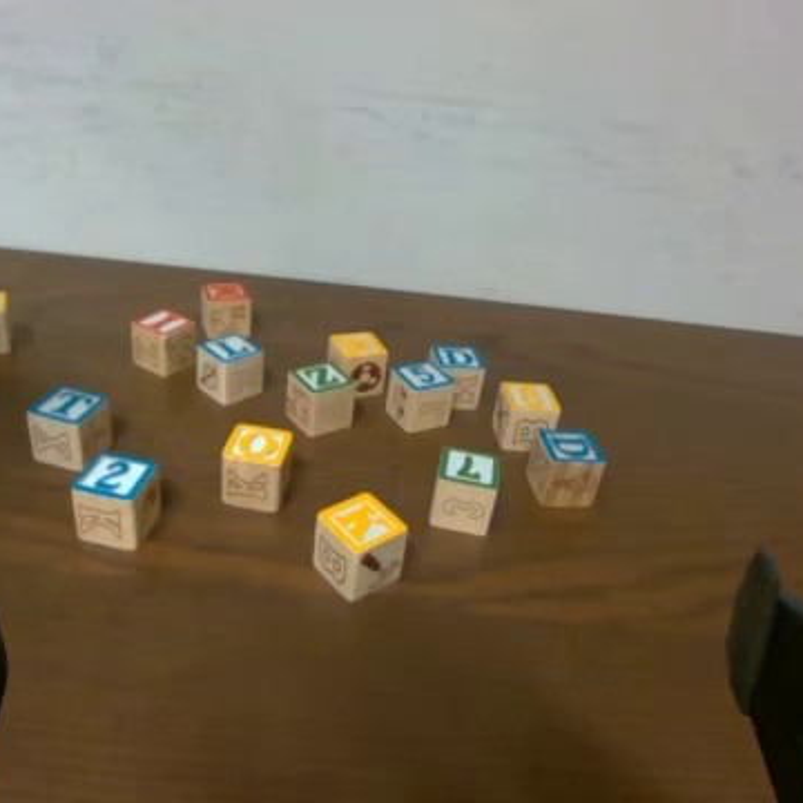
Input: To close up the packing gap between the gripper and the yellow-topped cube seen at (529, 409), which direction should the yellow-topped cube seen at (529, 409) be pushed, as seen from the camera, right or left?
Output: left
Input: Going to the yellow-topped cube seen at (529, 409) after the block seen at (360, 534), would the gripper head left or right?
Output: right
